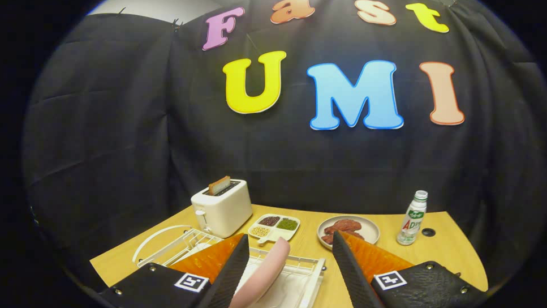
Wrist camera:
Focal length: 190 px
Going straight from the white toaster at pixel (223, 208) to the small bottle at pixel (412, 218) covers 571 mm.
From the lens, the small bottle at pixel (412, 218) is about 375 mm away.
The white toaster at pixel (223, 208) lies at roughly 553 mm from the camera.
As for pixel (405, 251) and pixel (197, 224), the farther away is pixel (197, 224).
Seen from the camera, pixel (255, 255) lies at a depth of 444 mm.
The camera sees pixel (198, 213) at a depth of 521 mm.
